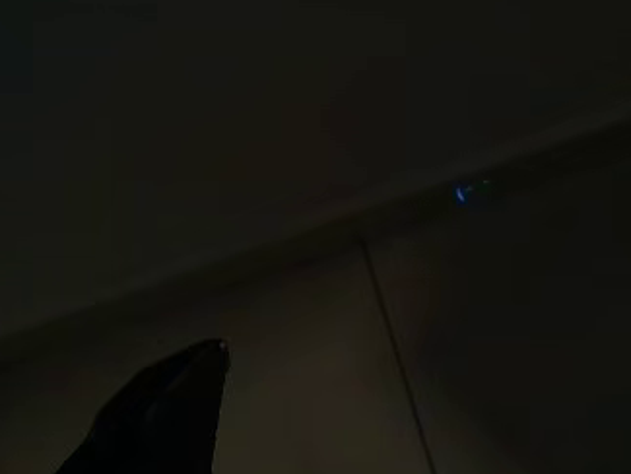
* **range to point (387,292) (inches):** 26.1
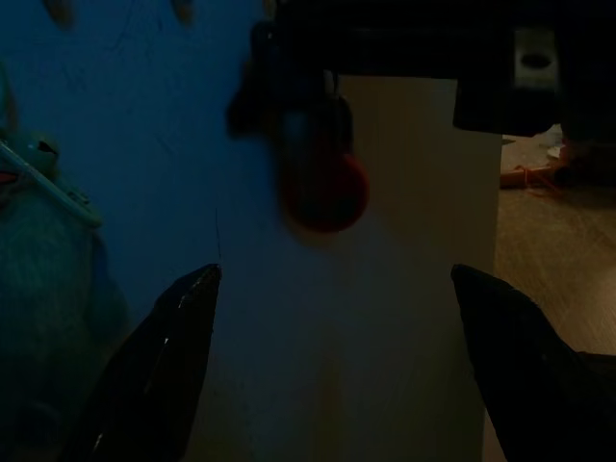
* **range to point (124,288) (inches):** 6.2
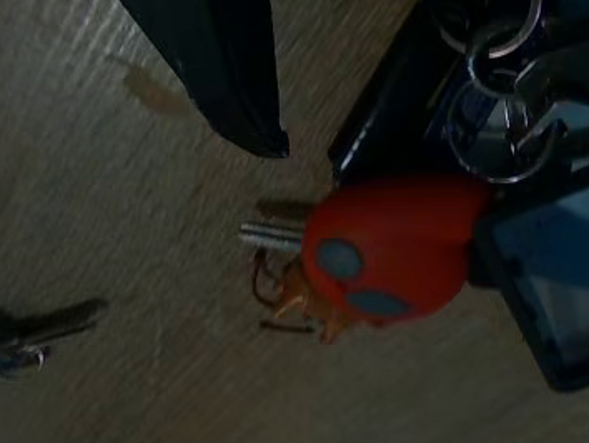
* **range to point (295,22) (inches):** 5.8
